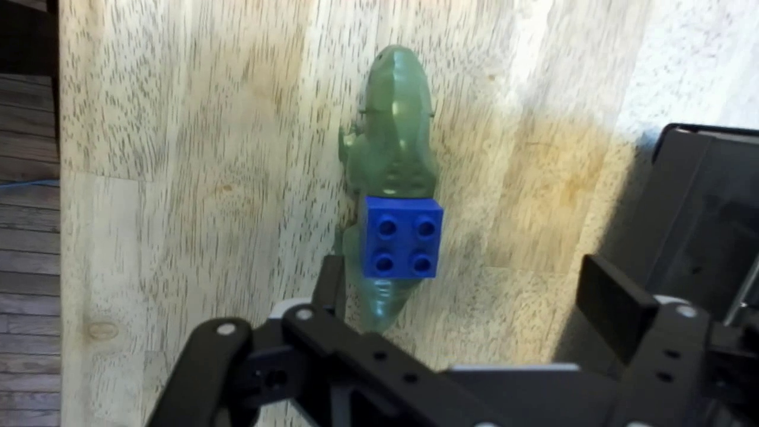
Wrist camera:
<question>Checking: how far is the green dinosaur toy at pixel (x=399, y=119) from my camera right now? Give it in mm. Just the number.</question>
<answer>194</answer>
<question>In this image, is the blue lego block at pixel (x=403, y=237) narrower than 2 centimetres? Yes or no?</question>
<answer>No</answer>
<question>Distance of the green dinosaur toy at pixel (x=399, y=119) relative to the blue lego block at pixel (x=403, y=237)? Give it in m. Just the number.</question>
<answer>0.053</answer>
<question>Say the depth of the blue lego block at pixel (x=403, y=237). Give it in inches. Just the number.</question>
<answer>7.8</answer>
